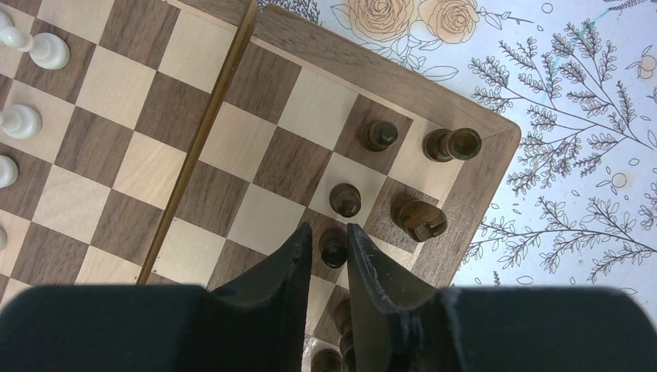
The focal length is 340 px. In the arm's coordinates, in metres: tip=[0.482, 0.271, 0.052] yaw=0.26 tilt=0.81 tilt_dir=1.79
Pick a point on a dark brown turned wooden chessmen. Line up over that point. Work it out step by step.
Dark brown turned wooden chessmen: at (448, 145)
Spot straight below the gripper: (328, 223)
Offset right in the picture: about 0.049 m
Offset up in the picture: about 0.038 m
Picture right, in the arm's axes = (cos(yaw), sin(yaw)) = (cos(0.26), sin(0.26)) = (0.966, 0.257)
Picture up, in the arm's axes = (-sin(yaw), cos(yaw)) = (-0.257, 0.966)
Move = offset right * picture right + offset up * picture up = 0.049 * (0.966, 0.257) + 0.038 * (-0.257, 0.966) = (0.038, 0.049) m
Goal = tip + move = (0.482, 0.271) + (0.038, 0.049) = (0.520, 0.320) m
Distance to move = sqrt(0.038^2 + 0.049^2) = 0.062 m
Lined up to begin with (within 0.02 m)? 0.062 >= 0.02, so no
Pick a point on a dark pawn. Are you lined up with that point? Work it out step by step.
Dark pawn: at (345, 195)
Spot straight below the gripper: (328, 223)
Offset right in the picture: about 0.008 m
Offset up in the picture: about 0.015 m
Picture right, in the arm's axes = (cos(yaw), sin(yaw)) = (cos(0.26), sin(0.26)) = (0.966, 0.257)
Picture up, in the arm's axes = (-sin(yaw), cos(yaw)) = (-0.257, 0.966)
Move = offset right * picture right + offset up * picture up = 0.008 * (0.966, 0.257) + 0.015 * (-0.257, 0.966) = (0.004, 0.017) m
Goal = tip + move = (0.482, 0.271) + (0.004, 0.017) = (0.486, 0.288) m
Distance to move = sqrt(0.004^2 + 0.017^2) = 0.017 m
Lined up (within 0.02 m)? 0.017 < 0.02, so yes
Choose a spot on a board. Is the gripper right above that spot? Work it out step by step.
Board: at (122, 104)
Spot straight below the gripper: (328, 223)
Offset right in the picture: about -0.098 m
Offset up in the picture: about 0.059 m
Picture right, in the arm's axes = (cos(yaw), sin(yaw)) = (cos(0.26), sin(0.26)) = (0.966, 0.257)
Picture up, in the arm's axes = (-sin(yaw), cos(yaw)) = (-0.257, 0.966)
Move = offset right * picture right + offset up * picture up = -0.098 * (0.966, 0.257) + 0.059 * (-0.257, 0.966) = (-0.110, 0.032) m
Goal = tip + move = (0.482, 0.271) + (-0.110, 0.032) = (0.372, 0.303) m
Distance to move = sqrt((-0.110)^2 + 0.032^2) = 0.115 m
Lined up (within 0.02 m)? 0.115 >= 0.02, so no
